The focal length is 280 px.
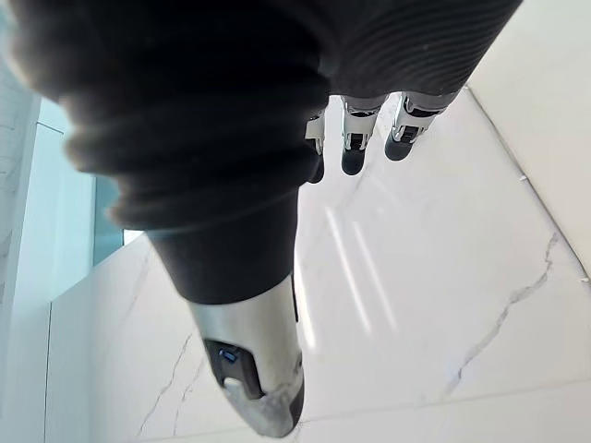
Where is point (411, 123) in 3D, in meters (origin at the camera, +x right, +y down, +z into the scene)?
(0.069, -0.062, 0.156)

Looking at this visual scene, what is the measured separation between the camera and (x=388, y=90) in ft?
0.302

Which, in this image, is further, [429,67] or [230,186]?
[429,67]

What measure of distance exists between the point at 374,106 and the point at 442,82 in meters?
0.052

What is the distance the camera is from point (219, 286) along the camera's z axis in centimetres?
6.0

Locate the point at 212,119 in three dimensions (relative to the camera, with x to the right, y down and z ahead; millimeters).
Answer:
(-12, -18, 44)

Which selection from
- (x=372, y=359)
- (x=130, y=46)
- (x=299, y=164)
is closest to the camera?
(x=130, y=46)

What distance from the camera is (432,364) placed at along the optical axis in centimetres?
41.4

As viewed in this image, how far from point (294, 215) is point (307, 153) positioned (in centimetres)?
1.5

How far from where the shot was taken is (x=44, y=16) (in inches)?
1.68

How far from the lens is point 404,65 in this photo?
80 millimetres

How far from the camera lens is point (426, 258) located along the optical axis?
451mm

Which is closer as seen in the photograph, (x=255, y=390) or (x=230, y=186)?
(x=230, y=186)

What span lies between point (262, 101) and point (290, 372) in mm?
71

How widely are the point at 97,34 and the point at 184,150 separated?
0.073 ft

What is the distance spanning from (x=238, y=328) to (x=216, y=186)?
37mm

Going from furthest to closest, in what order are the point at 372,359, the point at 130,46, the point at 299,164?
the point at 372,359 > the point at 299,164 > the point at 130,46

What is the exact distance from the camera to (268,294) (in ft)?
0.222

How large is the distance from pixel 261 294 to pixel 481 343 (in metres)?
0.446

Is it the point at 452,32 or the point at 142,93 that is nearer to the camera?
the point at 142,93

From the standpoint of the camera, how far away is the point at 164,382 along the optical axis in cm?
71.6

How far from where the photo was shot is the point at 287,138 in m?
0.060

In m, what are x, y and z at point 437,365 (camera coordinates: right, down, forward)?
(0.221, 0.197, 0.411)
